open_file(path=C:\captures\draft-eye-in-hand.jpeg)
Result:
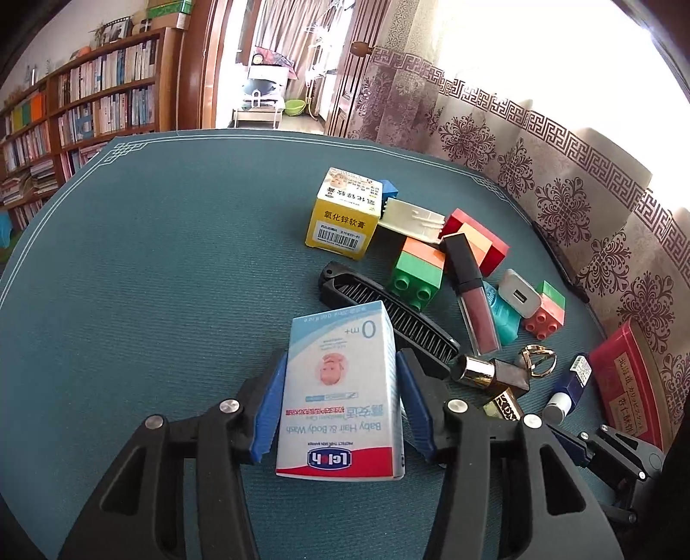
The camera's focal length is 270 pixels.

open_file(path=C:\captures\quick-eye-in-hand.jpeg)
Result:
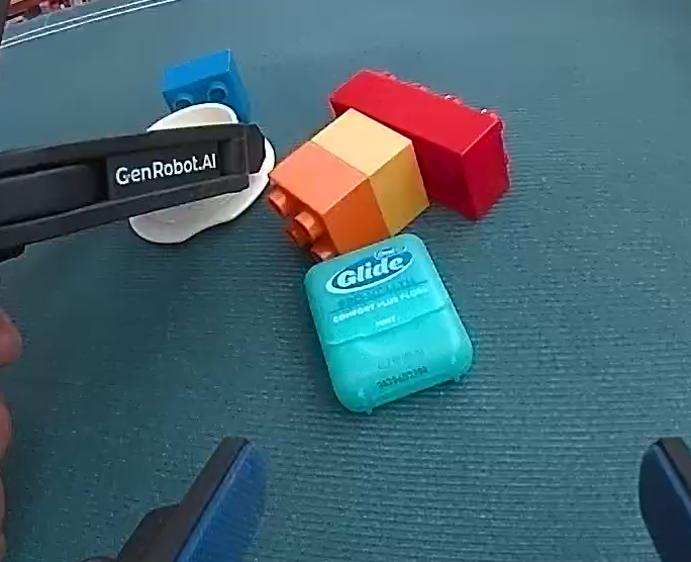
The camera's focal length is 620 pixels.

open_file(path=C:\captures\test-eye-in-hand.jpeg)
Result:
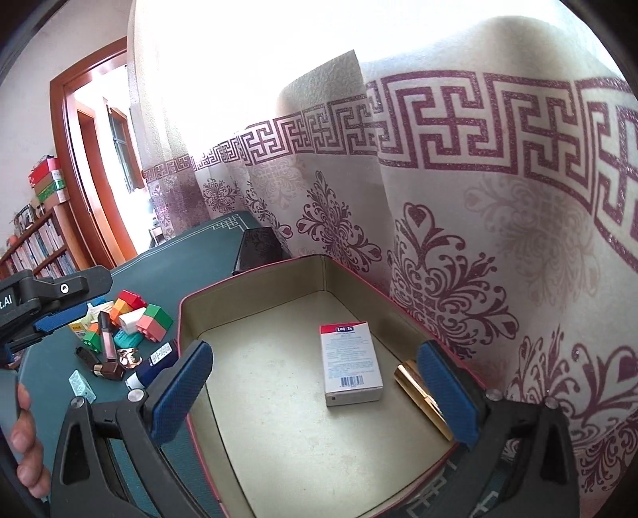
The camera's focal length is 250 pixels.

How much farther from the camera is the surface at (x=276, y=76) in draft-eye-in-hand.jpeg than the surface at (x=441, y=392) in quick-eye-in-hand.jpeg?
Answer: 3056 millimeters.
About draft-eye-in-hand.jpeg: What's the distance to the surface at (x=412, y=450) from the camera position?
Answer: 118 millimeters.
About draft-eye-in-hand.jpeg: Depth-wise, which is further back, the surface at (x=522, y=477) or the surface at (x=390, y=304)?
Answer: The surface at (x=390, y=304).
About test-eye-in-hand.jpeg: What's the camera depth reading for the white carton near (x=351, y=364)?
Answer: 194 millimeters.
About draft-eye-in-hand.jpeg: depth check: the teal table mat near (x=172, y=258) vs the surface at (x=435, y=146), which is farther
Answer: The surface at (x=435, y=146).
